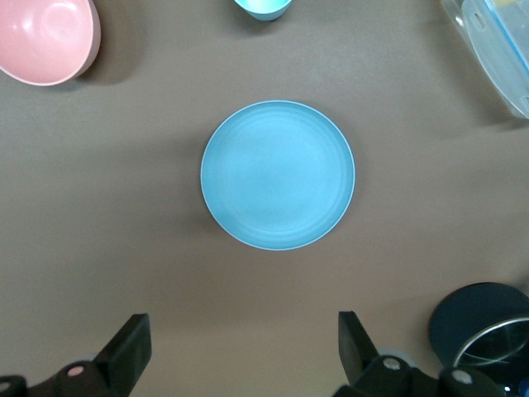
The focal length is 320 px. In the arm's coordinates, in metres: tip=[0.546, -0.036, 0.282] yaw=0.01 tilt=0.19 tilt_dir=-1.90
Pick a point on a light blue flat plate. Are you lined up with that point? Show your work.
Light blue flat plate: at (278, 174)
Going straight down, the gripper lands at: (269, 181)
Gap right in the image ≈ 0.011 m
Gap up in the image ≈ 0.010 m
Image right, in the arm's axes = (cos(yaw), sin(yaw)) = (cos(0.01), sin(0.01)) = (1.000, 0.010)
Image up, in the arm's axes = (-sin(yaw), cos(yaw)) = (-0.010, 1.000)
Move = gap right × image right + gap up × image up = 0.011 × (1.000, 0.010) + 0.010 × (-0.010, 1.000) = (0.011, 0.010) m
Goal = tip + move = (0.546, -0.036) + (0.011, 0.010) = (0.557, -0.026) m
Length of the move = √(0.011² + 0.010²) = 0.015 m
Lined up (within 0.02 m)? 0.015 < 0.02, so yes
